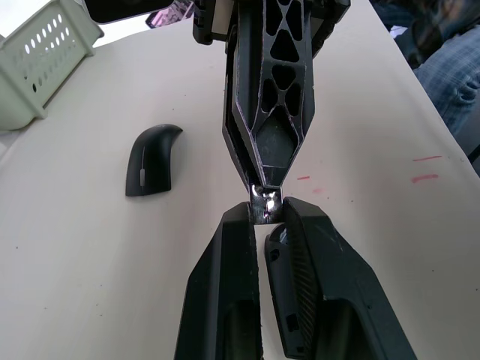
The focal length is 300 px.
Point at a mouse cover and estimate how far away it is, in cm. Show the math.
Location: (153, 157)
Endpoints: (130, 156), (170, 164)
Size in pixels = √((170 - 130)² + (164 - 156)²) = 41 px
Real size ≈ 4.9 cm
Depth = focal length · real size / size in pixels = 300 · 4.9 / 41 = 35.9 cm
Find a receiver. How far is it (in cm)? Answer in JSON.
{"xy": [264, 203], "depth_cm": 9.6}
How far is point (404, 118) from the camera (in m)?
0.284
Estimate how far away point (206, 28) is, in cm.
12.0
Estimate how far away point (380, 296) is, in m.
0.061
